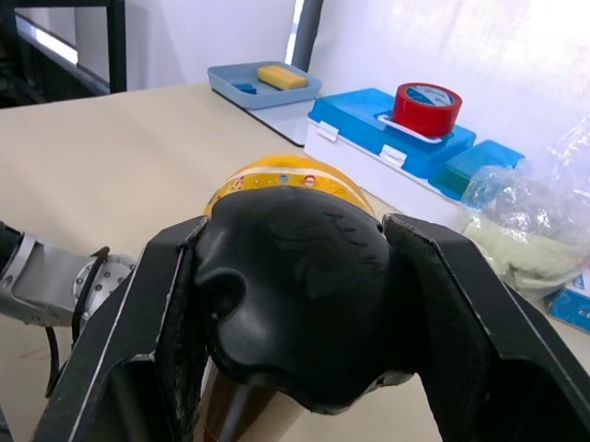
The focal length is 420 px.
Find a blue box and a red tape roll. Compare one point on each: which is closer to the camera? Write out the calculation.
Blue box: pixel (225, 77), depth ≈ 89.8 cm
Red tape roll: pixel (425, 108), depth ≈ 59.9 cm
Comparison: 59.9 < 89.8
Closer: red tape roll
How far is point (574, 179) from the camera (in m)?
0.531
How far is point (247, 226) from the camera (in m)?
0.075
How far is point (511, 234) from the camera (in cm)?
44.9
